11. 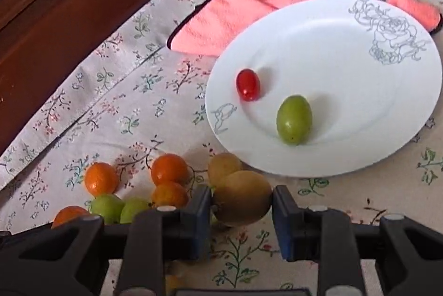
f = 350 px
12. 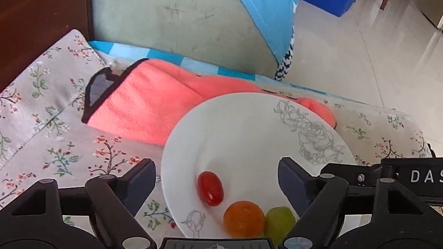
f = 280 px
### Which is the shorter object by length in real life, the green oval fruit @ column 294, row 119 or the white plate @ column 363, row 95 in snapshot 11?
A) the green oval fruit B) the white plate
A

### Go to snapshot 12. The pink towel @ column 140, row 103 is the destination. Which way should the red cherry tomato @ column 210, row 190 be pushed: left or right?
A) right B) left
B

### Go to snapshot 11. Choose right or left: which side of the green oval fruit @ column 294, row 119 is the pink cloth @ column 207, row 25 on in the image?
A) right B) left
B

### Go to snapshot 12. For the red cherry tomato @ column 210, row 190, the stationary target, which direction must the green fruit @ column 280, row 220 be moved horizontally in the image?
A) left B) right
A

